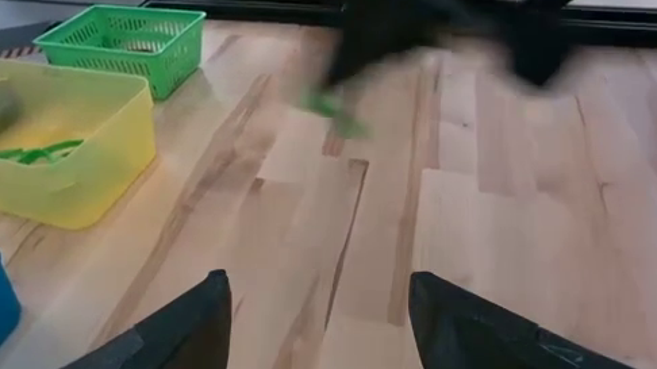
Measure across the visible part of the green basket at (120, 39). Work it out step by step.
Physical span: about 16.8 cm
Edges: (35, 43), (199, 57)
Span in pixels = sqrt((199 - 35)^2 + (57 - 43)^2) = 165 px
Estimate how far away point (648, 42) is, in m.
0.494
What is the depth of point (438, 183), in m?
0.346
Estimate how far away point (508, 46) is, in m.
0.189
